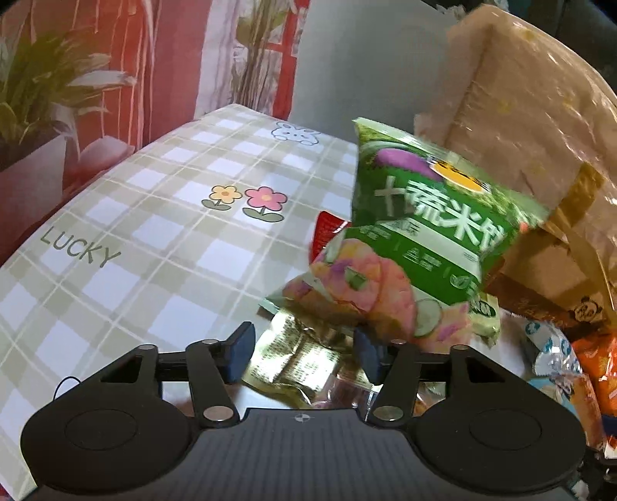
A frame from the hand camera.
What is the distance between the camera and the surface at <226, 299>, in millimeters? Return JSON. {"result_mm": 187}
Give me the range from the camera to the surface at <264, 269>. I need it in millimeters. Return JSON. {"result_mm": 212}
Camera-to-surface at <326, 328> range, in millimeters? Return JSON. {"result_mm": 176}
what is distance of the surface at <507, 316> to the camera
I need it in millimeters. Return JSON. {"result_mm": 225}
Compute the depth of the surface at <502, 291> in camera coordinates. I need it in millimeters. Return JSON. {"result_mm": 221}
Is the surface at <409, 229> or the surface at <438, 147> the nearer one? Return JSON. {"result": "surface at <409, 229>"}
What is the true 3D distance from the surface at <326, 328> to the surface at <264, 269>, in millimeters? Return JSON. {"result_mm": 67}
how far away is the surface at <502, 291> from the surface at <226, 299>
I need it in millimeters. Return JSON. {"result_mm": 238}
